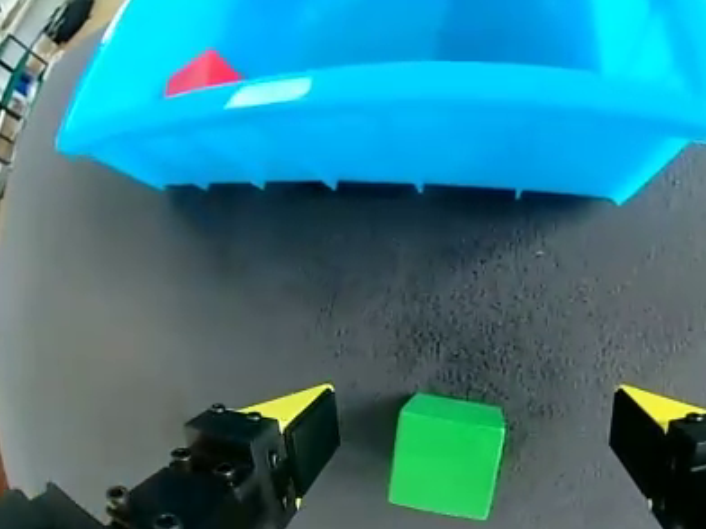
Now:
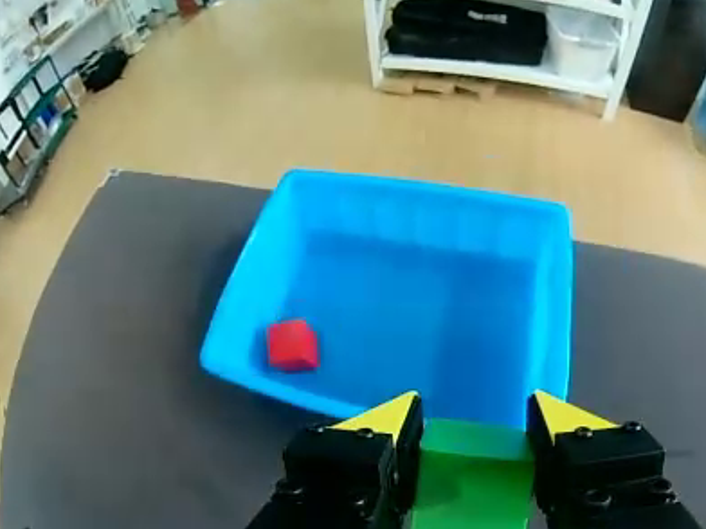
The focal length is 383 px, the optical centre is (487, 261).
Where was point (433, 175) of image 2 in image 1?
hidden
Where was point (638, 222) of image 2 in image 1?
hidden
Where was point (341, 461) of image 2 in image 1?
on the gripper
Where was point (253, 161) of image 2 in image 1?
hidden
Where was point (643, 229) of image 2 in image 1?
hidden
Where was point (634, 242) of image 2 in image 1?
hidden
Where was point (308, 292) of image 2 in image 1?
[239, 39]
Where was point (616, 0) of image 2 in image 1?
out of view
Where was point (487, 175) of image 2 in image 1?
hidden
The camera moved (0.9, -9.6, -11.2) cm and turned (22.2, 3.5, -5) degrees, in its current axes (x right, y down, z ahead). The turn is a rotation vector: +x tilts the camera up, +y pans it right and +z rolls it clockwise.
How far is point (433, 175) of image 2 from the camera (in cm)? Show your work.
Same point in image 1: hidden, so can't triangulate
Depth by eye ≈ 135.5 cm
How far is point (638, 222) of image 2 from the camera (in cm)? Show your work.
Same point in image 1: hidden, so can't triangulate
Depth by eye ≈ 131.2 cm
